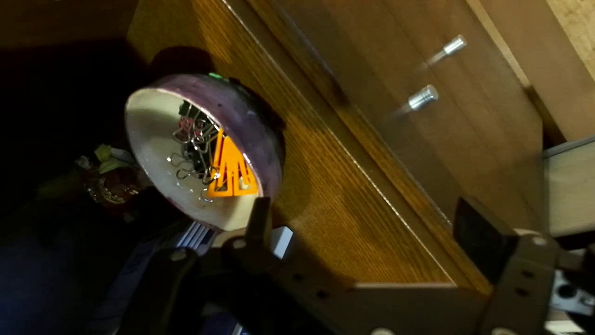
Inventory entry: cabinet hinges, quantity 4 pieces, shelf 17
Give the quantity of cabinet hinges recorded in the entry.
4 pieces
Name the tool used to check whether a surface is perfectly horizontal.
A spirit level
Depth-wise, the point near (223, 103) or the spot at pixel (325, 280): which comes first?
spot at pixel (325, 280)
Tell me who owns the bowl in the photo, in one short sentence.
The photo can't show who owns the bowl.
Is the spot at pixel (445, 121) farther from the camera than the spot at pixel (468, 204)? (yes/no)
Yes.
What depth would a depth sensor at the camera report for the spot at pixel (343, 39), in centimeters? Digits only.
21.5
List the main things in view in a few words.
Bowl, binder clips, orange object, wooden surface, cabinet doors, gripper
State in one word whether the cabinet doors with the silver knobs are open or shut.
Shut
